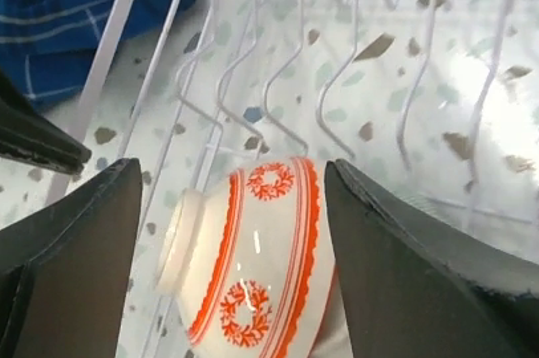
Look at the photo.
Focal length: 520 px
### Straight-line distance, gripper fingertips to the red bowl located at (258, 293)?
7.4 centimetres

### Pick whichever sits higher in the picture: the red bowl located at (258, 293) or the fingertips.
the fingertips

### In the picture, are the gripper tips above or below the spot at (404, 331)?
above

